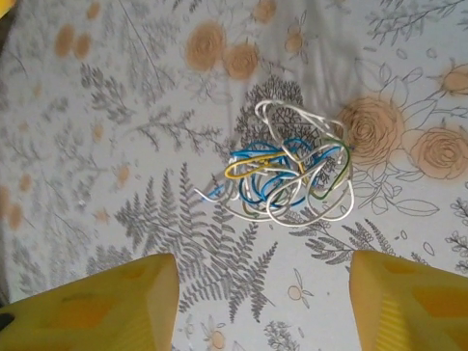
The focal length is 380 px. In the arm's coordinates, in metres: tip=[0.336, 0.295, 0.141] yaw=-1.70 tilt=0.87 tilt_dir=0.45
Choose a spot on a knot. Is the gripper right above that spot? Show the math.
Knot: at (287, 166)
Spot straight below the gripper: (393, 244)
Gap right in the picture ~ -0.059 m
Gap up in the picture ~ 0.046 m
Picture right, in the arm's axes = (cos(yaw), sin(yaw)) = (cos(-1.70), sin(-1.70)) = (-0.129, -0.992)
Picture up, in the arm's axes = (-sin(yaw), cos(yaw)) = (0.992, -0.129)
Move = gap right * picture right + gap up * picture up = -0.059 * (-0.129, -0.992) + 0.046 * (0.992, -0.129) = (0.053, 0.053) m
Goal = tip + move = (0.336, 0.295) + (0.053, 0.053) = (0.389, 0.348) m
Length of the move = sqrt(0.053**2 + 0.053**2) = 0.075 m
Lined up (within 0.02 m)? 0.075 >= 0.02, so no
